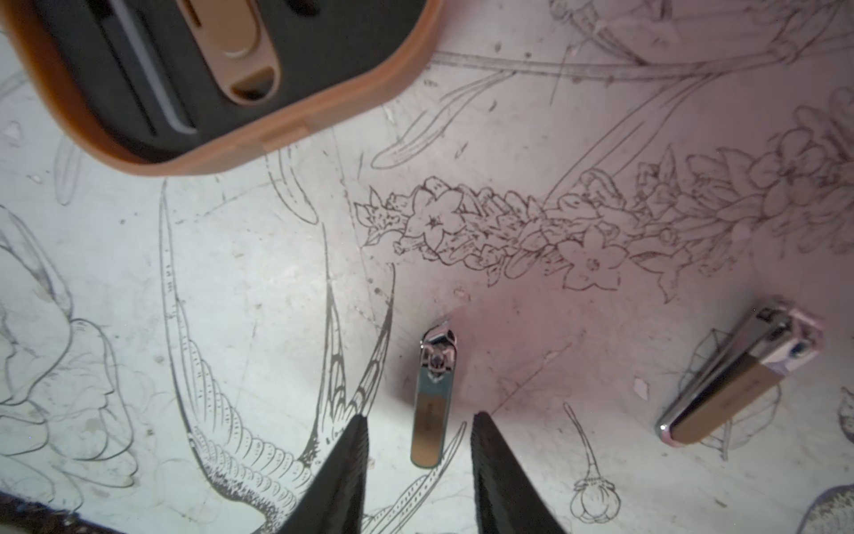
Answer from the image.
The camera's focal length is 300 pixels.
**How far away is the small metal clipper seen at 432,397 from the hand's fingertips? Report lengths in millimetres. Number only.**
11

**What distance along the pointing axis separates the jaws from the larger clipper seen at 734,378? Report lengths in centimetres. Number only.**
0.6

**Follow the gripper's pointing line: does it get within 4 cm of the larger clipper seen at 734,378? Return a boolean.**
false

